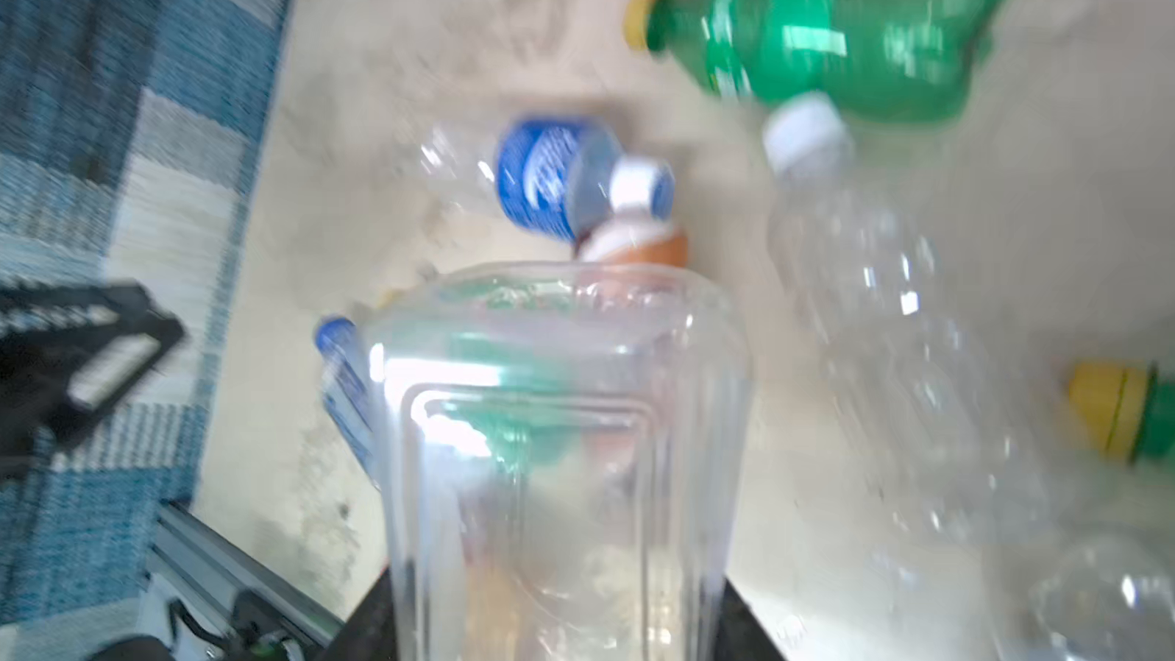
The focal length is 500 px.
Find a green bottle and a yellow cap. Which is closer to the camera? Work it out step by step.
Green bottle: pixel (868, 29), depth ≈ 19.3 cm
Yellow cap: pixel (1109, 391), depth ≈ 15.5 cm
Compare the depths: 15.5 < 19.3
Closer to the camera: yellow cap
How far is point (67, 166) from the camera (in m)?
0.50
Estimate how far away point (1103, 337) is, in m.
0.18
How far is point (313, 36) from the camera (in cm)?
55.5
